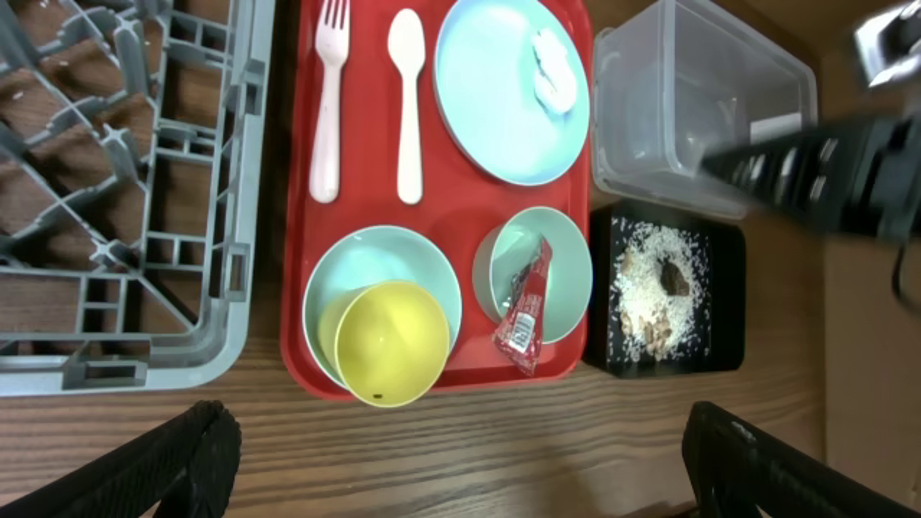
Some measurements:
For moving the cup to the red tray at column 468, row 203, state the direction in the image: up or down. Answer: up
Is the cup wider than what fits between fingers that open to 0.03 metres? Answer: yep
